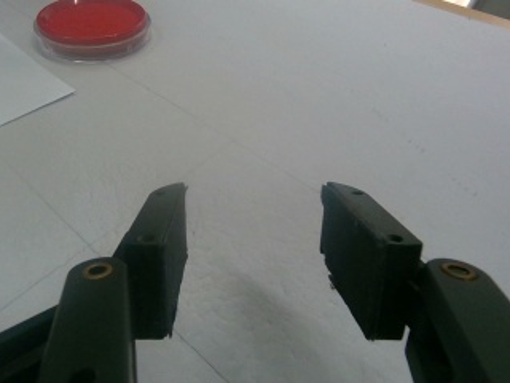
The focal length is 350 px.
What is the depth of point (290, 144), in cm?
19.0
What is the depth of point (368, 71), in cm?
24.8
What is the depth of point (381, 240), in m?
0.070
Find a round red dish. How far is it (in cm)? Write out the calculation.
Position in the image: (86, 29)
Edge pixels: (35, 30), (147, 30)
Apparent span = 147 - 35 = 112 px
True span: about 7.3 cm
Distance from the camera = focal length * true span / apparent span = 350 * 7.3 / 112 = 22.8 cm
